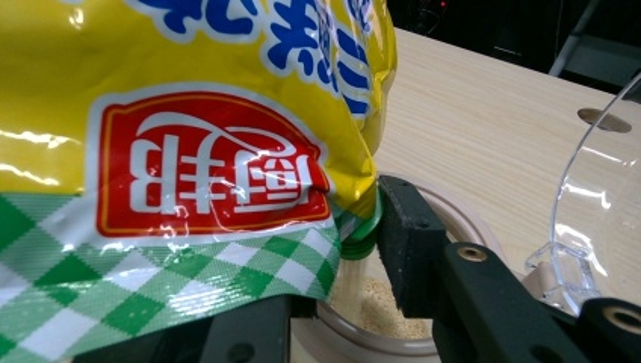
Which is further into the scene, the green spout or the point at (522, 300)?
The green spout
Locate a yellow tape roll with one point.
Not visible
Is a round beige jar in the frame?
Yes
